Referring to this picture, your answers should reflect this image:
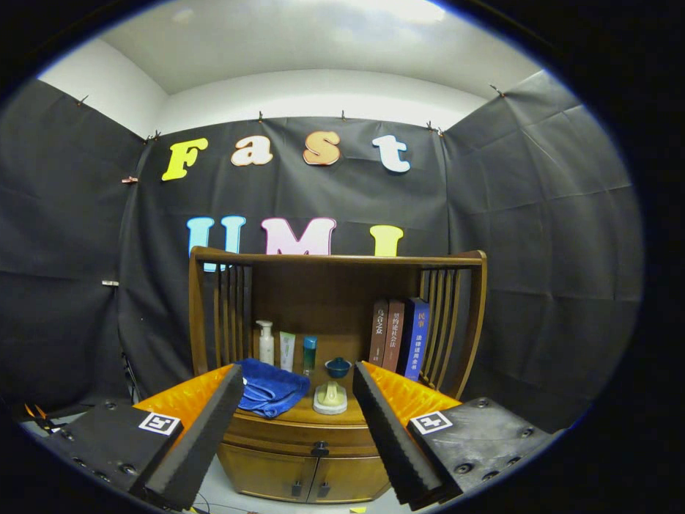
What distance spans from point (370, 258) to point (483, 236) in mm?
829

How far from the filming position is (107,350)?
69.6 centimetres

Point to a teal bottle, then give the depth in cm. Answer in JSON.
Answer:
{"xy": [310, 354], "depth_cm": 62.4}

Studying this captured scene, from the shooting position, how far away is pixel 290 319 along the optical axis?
2.376 feet

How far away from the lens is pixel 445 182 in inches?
46.35

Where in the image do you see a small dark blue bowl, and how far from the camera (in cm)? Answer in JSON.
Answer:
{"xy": [338, 367], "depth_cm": 59.2}

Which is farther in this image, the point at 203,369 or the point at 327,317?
the point at 327,317

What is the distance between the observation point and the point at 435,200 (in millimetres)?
1153

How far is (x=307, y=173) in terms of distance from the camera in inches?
43.59

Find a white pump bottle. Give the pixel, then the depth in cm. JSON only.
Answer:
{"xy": [265, 342], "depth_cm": 61.3}

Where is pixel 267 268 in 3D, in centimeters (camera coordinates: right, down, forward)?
(-23.9, 4.2, 73.8)

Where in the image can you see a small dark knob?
[320, 449]

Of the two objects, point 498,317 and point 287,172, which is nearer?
point 498,317

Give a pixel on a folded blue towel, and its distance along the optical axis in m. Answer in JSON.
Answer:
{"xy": [269, 388], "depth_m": 0.411}

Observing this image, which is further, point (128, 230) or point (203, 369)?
point (128, 230)

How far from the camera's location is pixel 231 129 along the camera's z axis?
3.653ft

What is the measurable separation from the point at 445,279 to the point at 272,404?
51.0cm

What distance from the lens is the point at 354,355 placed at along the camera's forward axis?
712 millimetres

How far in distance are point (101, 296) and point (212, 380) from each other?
1.286 metres

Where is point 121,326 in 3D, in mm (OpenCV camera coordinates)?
(-1165, 427, 825)

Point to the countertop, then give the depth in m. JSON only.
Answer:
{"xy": [305, 415], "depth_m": 0.390}

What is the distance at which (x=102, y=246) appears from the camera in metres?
0.747

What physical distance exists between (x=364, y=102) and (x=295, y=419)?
178.5cm
